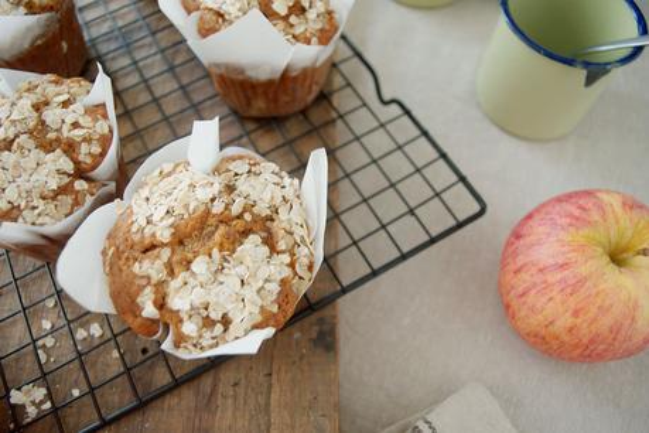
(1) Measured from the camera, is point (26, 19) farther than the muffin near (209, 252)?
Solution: yep
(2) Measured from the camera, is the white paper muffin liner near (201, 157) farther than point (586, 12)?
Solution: nope
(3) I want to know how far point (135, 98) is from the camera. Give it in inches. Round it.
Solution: The depth of point (135, 98) is 15 in.
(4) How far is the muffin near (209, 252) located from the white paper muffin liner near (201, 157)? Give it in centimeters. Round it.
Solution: distance from the muffin near (209, 252) to the white paper muffin liner near (201, 157) is roughly 4 cm
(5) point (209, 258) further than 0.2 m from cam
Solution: yep
